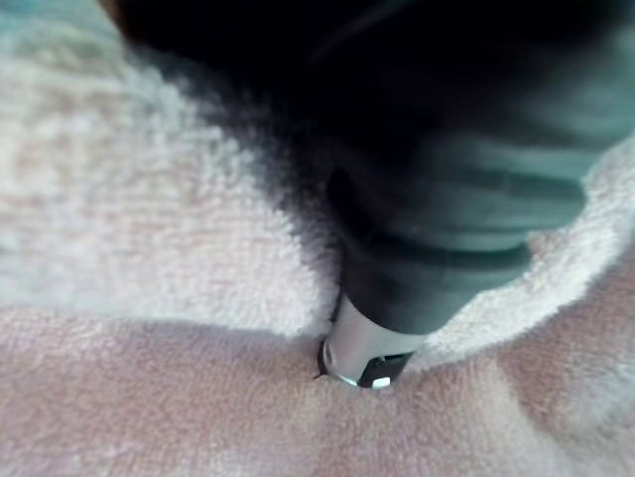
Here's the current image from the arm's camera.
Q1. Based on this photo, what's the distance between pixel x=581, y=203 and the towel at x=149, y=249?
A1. 0.126 metres

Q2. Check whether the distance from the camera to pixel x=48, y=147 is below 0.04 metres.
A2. No

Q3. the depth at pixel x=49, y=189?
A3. 0.086 metres

